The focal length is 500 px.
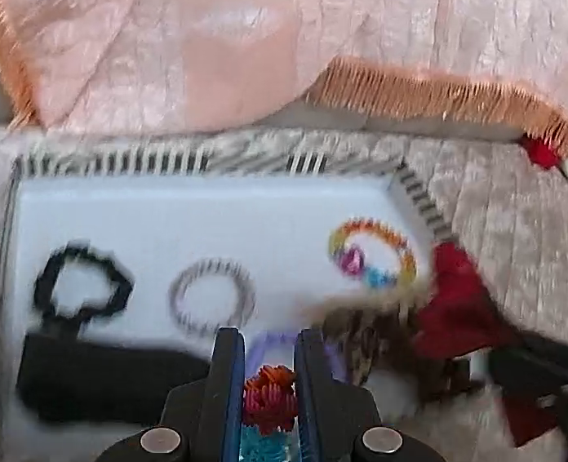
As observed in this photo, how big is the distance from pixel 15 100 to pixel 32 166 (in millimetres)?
112

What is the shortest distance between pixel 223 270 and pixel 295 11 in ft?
0.760

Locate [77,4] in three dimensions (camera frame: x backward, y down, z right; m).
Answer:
(-0.358, -0.186, -0.168)

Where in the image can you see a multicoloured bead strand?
(268, 403)

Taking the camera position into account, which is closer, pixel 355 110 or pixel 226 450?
pixel 226 450

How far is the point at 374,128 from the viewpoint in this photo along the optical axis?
53.7cm

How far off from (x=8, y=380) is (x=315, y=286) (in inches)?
8.52

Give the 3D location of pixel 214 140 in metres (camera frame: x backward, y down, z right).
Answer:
(-0.470, -0.086, -0.066)

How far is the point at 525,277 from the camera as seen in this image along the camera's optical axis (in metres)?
0.431

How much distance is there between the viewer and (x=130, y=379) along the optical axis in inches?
9.69

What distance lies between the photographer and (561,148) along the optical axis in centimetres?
64.3

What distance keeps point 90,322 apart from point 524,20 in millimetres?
520

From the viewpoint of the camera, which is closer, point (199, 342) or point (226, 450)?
point (226, 450)

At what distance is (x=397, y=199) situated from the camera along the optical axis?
449 millimetres

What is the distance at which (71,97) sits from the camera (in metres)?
0.406

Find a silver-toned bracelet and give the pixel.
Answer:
[213,297]

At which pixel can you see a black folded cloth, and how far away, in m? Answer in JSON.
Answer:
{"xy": [101, 375], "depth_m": 0.242}

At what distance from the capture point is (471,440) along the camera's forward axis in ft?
0.979

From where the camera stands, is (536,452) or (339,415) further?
(536,452)

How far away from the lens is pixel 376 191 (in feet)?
1.502
